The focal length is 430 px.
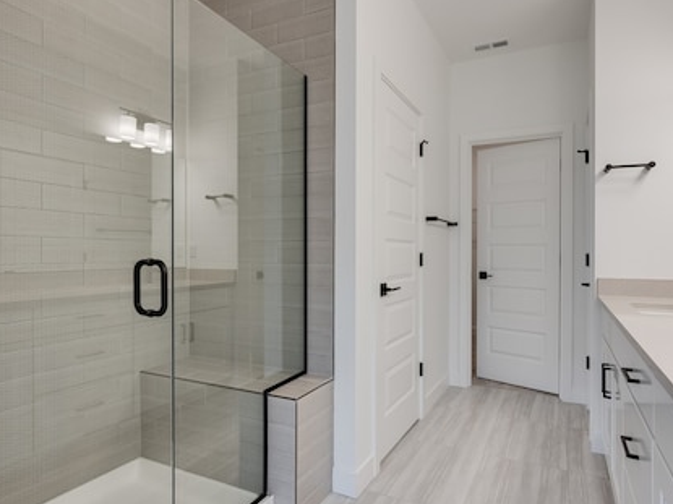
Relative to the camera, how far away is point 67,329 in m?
1.95

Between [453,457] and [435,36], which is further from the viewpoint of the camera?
[435,36]

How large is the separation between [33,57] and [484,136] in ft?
9.74

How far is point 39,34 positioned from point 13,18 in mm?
106

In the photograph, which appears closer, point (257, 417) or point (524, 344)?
point (257, 417)

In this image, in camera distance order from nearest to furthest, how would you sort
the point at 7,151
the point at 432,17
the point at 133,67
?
the point at 7,151 < the point at 133,67 < the point at 432,17

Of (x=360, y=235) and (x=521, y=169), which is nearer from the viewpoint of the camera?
(x=360, y=235)

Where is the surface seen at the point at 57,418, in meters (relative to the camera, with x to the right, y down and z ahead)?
(-1.18, 0.71, 1.94)

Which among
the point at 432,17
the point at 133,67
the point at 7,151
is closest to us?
the point at 7,151

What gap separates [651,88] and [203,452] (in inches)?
113

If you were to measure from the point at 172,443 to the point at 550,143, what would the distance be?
3268 mm

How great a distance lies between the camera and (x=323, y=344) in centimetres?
213

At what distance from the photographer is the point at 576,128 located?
3.14 m

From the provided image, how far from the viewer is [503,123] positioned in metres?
3.43

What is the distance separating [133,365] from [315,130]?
1416 mm

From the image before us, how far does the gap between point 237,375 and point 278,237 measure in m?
0.67

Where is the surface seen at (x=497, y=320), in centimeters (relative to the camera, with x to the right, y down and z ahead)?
(143, 60, 370)

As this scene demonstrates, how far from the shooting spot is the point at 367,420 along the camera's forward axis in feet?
7.04

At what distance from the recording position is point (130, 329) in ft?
6.77

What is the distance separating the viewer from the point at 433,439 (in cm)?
262

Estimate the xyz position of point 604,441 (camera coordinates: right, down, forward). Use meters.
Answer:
(1.50, 1.06, 2.29)

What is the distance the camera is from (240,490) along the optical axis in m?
1.85
